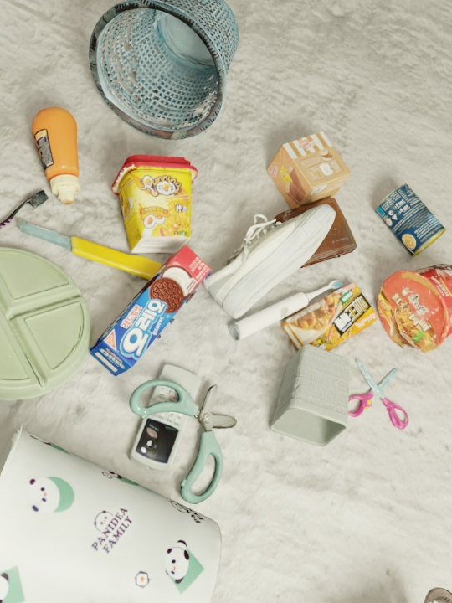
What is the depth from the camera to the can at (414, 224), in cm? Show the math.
Opposite edges: (388, 194), (430, 244)
Physical span parallel to the image plane ≈ 11.6 cm
Apparent span = √((430 − 388)² + (244 − 194)²) = 65 px
Focal length ≈ 770 px
Depth = focal length × physical span ÷ apparent span = 770 × 11.6 ÷ 65 = 137.4 cm
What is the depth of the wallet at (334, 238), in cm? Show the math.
Opposite edges: (278, 221), (333, 197)
Physical span parallel to the image plane ≈ 10.2 cm
Apparent span = √((333 − 278)² + (221 − 197)²) = 60 px
Depth = focal length × physical span ÷ apparent span = 770 × 10.2 ÷ 60 = 130.9 cm
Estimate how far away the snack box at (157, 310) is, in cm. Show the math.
Opposite edges: (198, 256), (103, 366)
Physical span parallel to the image plane ≈ 20.6 cm
Apparent span = √((198 − 103)² + (366 − 256)²) = 145 px
Depth = focal length × physical span ÷ apparent span = 770 × 20.6 ÷ 145 = 109.4 cm
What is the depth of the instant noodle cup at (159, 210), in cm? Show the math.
Opposite edges: (153, 155), (153, 253)
Physical span parallel to the image plane ≈ 14.7 cm
Apparent span = 253 − 155 = 98 px
Depth = focal length × physical span ÷ apparent span = 770 × 14.7 ÷ 98 = 115.5 cm
